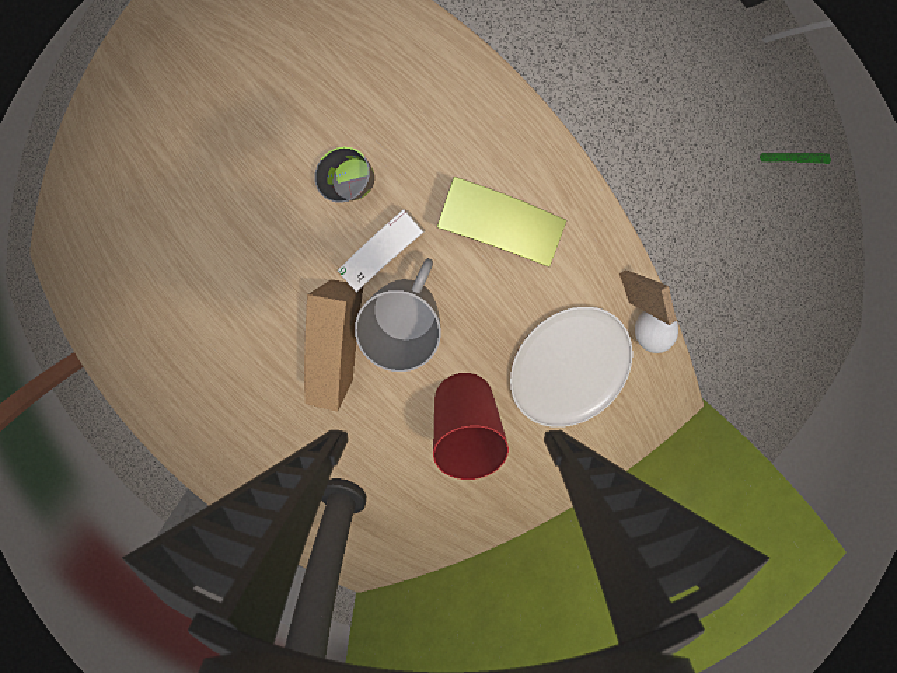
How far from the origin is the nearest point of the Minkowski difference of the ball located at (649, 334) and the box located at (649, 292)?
About 10 mm.
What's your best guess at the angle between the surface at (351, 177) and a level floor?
About 0°.
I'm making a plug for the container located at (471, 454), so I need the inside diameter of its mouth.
About 82 mm.
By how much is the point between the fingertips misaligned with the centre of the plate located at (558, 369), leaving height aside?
About 227 mm.
